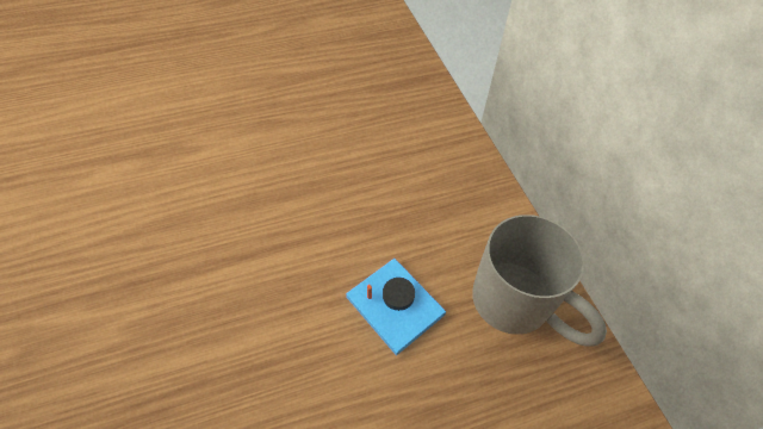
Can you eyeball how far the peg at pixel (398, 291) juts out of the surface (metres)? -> 0.008 m
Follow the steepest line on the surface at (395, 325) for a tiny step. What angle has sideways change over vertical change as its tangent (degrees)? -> 90°
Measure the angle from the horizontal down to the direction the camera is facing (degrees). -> 55°
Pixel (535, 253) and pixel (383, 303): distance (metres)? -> 0.142 m
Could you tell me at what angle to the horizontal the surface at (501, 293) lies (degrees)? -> 90°
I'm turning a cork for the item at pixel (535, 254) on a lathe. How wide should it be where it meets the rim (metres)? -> 0.070 m
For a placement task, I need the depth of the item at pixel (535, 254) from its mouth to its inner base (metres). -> 0.076 m
